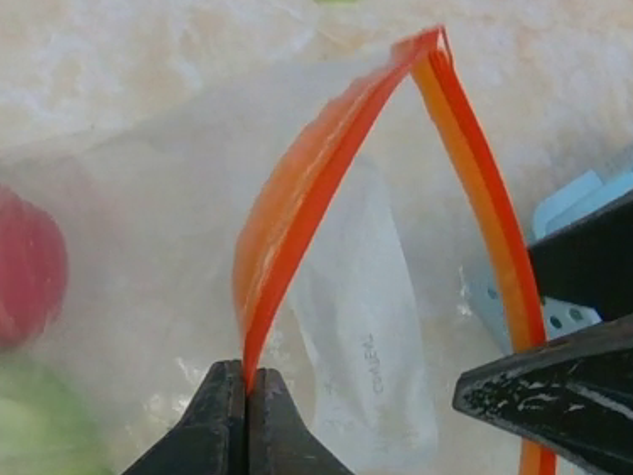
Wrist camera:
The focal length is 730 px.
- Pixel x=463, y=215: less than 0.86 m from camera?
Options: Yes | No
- Yes
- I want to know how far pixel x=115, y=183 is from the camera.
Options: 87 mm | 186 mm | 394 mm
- 394 mm
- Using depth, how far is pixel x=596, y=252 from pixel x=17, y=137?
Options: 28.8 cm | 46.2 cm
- 28.8 cm
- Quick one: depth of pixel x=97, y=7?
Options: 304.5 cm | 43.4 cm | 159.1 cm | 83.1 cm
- 43.4 cm
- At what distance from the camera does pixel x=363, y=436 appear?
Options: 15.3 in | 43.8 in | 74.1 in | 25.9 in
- 15.3 in
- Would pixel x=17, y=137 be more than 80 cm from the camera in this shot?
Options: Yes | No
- No
